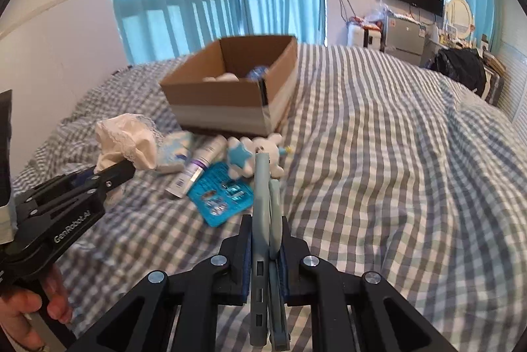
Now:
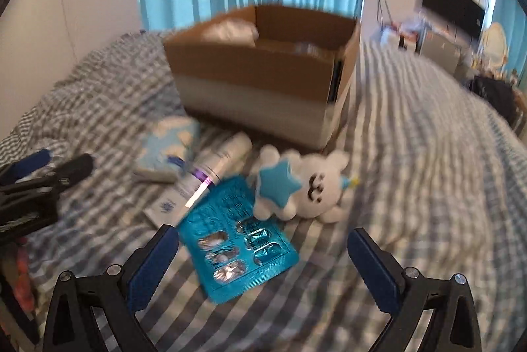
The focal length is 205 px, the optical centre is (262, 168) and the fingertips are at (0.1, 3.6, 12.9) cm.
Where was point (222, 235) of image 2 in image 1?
[213, 192]
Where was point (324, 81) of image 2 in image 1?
[256, 94]
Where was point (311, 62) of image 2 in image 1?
[246, 84]
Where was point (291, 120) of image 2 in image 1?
[246, 121]
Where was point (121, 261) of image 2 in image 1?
[154, 219]
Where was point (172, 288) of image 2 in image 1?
[186, 227]
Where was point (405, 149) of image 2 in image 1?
[333, 124]
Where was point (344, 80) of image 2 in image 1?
[273, 90]
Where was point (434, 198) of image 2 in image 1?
[357, 152]
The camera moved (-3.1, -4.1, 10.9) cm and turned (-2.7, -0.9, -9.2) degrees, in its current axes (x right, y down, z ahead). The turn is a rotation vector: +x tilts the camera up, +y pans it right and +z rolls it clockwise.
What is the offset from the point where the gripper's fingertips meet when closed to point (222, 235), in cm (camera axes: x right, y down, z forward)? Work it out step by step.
Match in image 1: (213, 192)
Lens distortion: small
Without the rotation = (213, 192) rotated by (2.7, 0.9, 9.2) degrees = (214, 174)
Shift in y = 174 − 235 = -61 px
Pixels from centre = 174 − 168 = 6 px
Depth = (focal length × move down − pixels from centre × move ahead) / shift = (205 × (-4.1) − 6 × 10.9) / (-61) = (-840.5 − 65.4) / (-61) = -905.9 / (-61) = 14.9 cm
Right of the camera ≈ -3.1 cm
Down from the camera ≈ 5.1 cm
Offset = (right, down, depth) − fingertips = (-3.1, 5.1, 14.9) − (0.1, 3.6, 12.9) = (-3.2, 1.5, 2.0) cm
Between the fingers? no
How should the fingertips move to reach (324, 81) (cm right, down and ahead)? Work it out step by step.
Match in image 1: (256, 94)
Lens distortion: too large to triangulate
Depth by eye ≈ 13.0 cm
Right of the camera ≈ 4.3 cm
Down from the camera ≈ -6.1 cm
Offset = (right, down, depth) − fingertips = (4.3, -6.1, 13.0) − (0.1, 3.6, 12.9) = (4.2, -9.7, 0.1) cm
Between the fingers? no
